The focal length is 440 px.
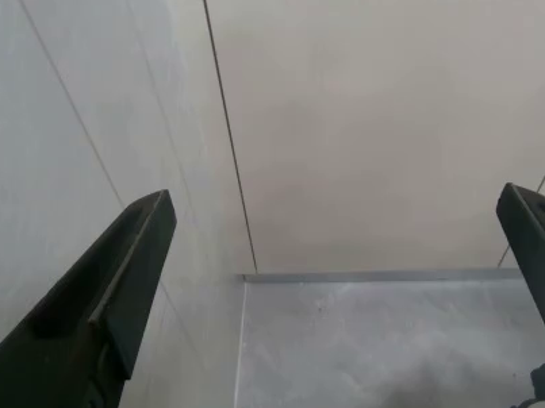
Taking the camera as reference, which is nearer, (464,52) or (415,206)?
(464,52)

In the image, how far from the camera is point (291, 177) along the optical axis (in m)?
0.528

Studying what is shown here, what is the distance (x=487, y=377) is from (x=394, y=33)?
0.565m

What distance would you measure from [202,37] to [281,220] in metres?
0.266

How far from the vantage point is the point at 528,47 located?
39.9cm

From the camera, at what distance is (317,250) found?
0.643m

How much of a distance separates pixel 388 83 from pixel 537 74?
5.86 inches

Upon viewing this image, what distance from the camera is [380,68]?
41.7 cm

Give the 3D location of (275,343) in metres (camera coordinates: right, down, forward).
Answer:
(0.005, 0.236, 0.738)

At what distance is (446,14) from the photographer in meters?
0.377

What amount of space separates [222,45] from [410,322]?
1.842ft

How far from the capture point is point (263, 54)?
41.0 centimetres

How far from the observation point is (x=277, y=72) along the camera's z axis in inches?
16.65

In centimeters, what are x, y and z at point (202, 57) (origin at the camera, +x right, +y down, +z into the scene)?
(-6.4, -13.4, 41.6)

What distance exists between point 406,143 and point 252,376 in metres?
0.447

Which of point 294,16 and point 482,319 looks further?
point 482,319

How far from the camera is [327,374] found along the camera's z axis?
2.286 feet

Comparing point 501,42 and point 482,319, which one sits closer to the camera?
point 501,42

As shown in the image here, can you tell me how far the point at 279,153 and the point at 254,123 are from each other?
0.048 m

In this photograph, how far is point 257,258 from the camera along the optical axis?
0.661m

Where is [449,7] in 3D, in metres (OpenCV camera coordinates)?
(0.152, -0.169, 0.372)
